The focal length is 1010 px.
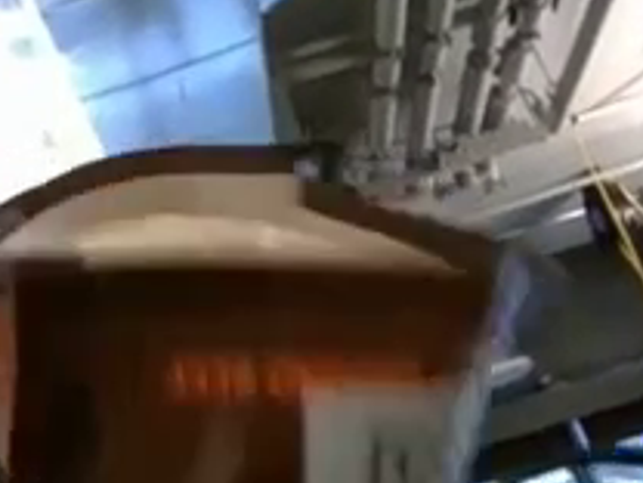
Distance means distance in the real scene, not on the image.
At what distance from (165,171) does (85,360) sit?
17mm

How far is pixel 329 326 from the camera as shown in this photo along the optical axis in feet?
0.21

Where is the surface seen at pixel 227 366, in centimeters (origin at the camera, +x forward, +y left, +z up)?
(6.5, 0.6, -0.8)

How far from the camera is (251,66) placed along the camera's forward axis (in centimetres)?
252.0

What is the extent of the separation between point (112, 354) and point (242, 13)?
2334mm

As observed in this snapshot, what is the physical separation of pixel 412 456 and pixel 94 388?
2.1 cm

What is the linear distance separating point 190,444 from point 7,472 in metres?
0.01

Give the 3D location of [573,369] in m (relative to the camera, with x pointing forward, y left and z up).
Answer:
(5.427, -1.223, -0.656)

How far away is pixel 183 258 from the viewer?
6.4 cm

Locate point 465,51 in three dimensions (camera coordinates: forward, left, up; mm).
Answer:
(3616, -453, 632)

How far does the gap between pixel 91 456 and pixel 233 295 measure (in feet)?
0.05

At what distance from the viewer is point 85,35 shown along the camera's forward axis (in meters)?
2.24

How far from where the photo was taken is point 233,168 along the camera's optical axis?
0.07m

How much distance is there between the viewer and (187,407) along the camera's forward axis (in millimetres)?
65

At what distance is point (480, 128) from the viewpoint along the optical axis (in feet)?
13.41

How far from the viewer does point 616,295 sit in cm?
550.7

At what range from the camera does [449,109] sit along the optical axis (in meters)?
3.91
